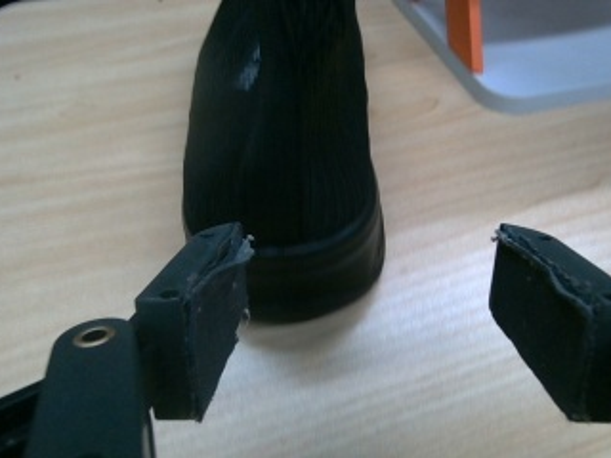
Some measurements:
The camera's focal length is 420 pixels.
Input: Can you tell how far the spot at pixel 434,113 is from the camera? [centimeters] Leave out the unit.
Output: 25.2
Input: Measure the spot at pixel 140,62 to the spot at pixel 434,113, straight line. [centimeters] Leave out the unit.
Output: 21.0
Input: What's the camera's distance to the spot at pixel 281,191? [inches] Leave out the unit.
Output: 5.6
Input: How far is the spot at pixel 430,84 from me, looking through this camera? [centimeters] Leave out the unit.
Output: 27.1
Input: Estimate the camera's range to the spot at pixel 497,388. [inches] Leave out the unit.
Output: 5.9
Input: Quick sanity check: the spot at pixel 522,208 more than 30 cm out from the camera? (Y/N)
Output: N
